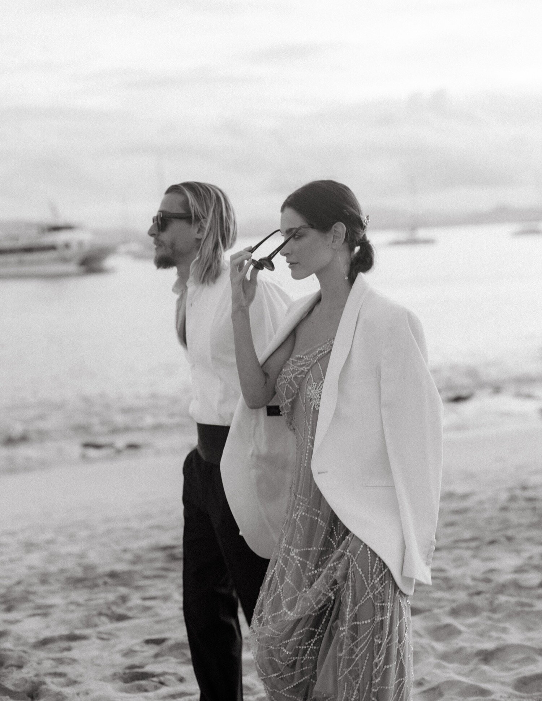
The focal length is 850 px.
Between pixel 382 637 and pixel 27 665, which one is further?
pixel 27 665

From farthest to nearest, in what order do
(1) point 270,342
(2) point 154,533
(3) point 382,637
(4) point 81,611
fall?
1. (2) point 154,533
2. (4) point 81,611
3. (1) point 270,342
4. (3) point 382,637

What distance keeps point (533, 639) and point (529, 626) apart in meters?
0.17

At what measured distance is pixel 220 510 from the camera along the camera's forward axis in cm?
294

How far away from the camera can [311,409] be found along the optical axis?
245 centimetres

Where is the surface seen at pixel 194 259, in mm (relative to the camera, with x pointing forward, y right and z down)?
(3199, -288, -344)

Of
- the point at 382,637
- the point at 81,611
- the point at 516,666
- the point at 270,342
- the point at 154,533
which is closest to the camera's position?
the point at 382,637

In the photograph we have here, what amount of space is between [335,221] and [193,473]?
116cm

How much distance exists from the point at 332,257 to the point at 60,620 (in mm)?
2892

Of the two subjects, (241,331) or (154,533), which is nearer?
(241,331)

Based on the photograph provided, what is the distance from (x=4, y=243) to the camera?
64.0 metres

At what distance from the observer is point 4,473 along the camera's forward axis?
10539 mm

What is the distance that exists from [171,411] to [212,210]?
41.0 feet

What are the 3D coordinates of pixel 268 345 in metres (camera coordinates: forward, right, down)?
(2.68, -0.01, -0.02)

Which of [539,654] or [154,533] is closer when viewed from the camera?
[539,654]

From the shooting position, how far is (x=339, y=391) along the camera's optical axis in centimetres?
235

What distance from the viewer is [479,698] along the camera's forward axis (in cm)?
337

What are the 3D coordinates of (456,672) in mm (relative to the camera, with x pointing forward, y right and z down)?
(3639, 797, 1382)

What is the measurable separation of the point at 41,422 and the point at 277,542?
44.6 ft

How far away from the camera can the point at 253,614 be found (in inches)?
101

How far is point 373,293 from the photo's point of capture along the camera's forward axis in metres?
2.42

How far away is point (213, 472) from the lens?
3.01 m

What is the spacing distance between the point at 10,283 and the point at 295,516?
61321 millimetres
